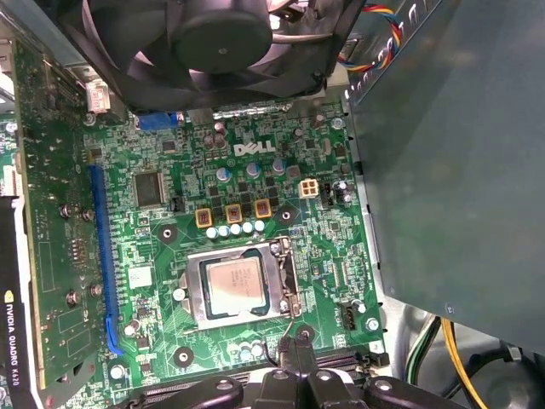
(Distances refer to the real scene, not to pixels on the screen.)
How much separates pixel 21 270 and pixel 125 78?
0.09 metres

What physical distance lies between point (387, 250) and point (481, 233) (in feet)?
0.29

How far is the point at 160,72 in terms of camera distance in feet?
0.49

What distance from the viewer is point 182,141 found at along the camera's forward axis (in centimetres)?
21.7

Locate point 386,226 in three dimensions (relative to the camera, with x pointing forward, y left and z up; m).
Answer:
(0.209, -0.070, -0.011)

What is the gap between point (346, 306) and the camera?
20.6cm

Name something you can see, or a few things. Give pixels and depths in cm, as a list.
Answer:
- graphics card (43, 256): 14.0 cm
- cpu (236, 285): 20.5 cm
- fan (221, 34): 11.5 cm
- motherboard (281, 170): 21.2 cm

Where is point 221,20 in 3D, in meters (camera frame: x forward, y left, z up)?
(0.109, 0.017, 0.061)

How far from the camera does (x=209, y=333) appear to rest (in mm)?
206

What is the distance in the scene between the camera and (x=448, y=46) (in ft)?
0.42

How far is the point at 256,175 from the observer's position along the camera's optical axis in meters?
0.21

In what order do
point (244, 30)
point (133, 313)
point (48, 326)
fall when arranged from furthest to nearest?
point (133, 313) → point (48, 326) → point (244, 30)

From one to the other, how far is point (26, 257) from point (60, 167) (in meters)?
0.05

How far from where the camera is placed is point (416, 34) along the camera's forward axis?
5.76 inches

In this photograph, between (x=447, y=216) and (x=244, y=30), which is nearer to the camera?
(x=244, y=30)

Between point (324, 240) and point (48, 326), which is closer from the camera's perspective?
point (48, 326)

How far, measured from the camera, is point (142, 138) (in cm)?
21.5

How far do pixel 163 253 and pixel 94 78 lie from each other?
0.11m
